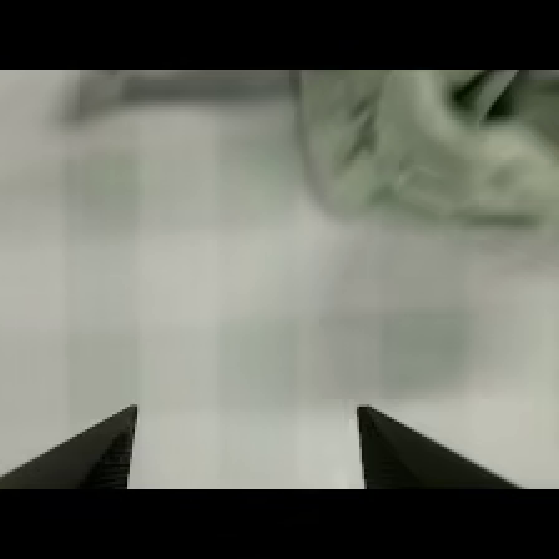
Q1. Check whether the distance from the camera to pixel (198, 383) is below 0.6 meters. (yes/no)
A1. Yes

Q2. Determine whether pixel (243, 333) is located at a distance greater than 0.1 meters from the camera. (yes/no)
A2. Yes

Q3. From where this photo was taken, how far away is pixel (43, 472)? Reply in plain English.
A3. In this image, the depth of pixel (43, 472) is roughly 0.140 meters.

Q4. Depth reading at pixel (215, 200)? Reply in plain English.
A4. Pixel (215, 200) appears at a camera distance of 0.295 meters.

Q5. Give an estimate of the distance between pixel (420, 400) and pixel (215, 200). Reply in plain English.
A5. As the crow flies, pixel (420, 400) to pixel (215, 200) is 0.144 meters.

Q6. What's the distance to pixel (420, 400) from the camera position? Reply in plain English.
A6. Pixel (420, 400) is at a depth of 0.281 meters.

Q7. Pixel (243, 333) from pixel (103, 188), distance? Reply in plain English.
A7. A string stretched from pixel (243, 333) to pixel (103, 188) would measure 0.107 meters.

